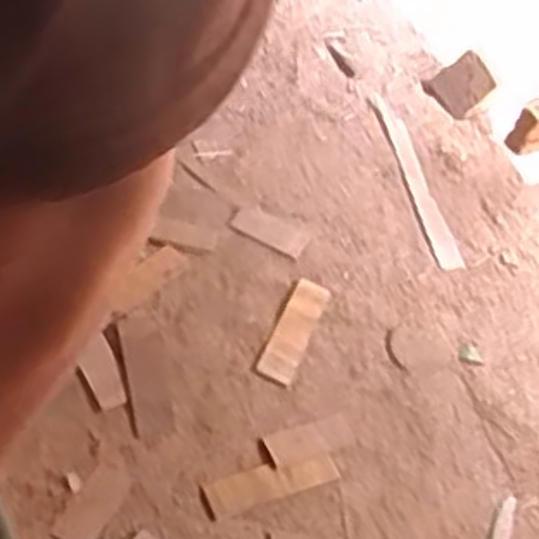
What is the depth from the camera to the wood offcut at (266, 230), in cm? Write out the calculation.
Opposite edges: (233, 214), (308, 246)
Actual size across the view ≈ 13.3 cm
Size in the image = √((308 - 233)² + (246 - 214)²) = 82 px
Focal length ≈ 970 px
Distance = focal length × actual size / size in the image = 970 × 13.3 / 82 = 157.3 cm
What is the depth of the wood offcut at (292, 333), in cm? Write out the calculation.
Opposite edges: (317, 283), (270, 383)
Actual size across the view ≈ 16.7 cm
Size in the image = √((317 - 270)² + (383 - 283)²) = 110 px
Distance = focal length × actual size / size in the image = 970 × 16.7 / 110 = 147.3 cm
